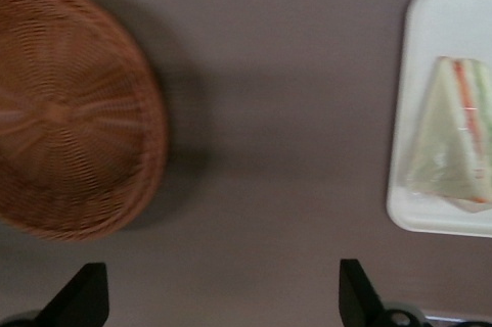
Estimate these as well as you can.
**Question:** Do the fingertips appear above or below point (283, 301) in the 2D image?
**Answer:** above

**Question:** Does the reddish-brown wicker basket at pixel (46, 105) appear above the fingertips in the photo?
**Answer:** yep

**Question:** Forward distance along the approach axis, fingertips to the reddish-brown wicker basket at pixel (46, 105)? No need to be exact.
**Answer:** 31 cm

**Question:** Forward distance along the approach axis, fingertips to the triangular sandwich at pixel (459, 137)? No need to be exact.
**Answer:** 26 cm

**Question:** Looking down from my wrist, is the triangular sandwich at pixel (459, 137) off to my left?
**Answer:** nope

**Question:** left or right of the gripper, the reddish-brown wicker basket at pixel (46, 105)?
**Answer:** left

